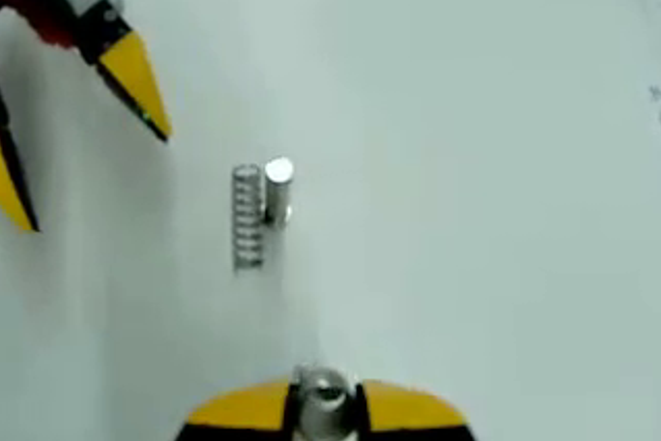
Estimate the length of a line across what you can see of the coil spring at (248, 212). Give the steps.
Real size ≈ 5.4 cm
Edge pixels: (248, 166), (248, 268)
Size in pixels = 268 - 166 = 102 px
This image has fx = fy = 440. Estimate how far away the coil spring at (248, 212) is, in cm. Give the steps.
Distance = focal length · real size / size in pixels = 440 · 5.4 / 102 = 23.3 cm
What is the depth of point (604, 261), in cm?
24.7
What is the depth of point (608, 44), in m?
0.340
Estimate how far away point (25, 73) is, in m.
0.239
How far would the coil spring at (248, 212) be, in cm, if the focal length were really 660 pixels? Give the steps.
Distance = focal length · real size / size in pixels = 660 · 5.4 / 102 = 34.9 cm
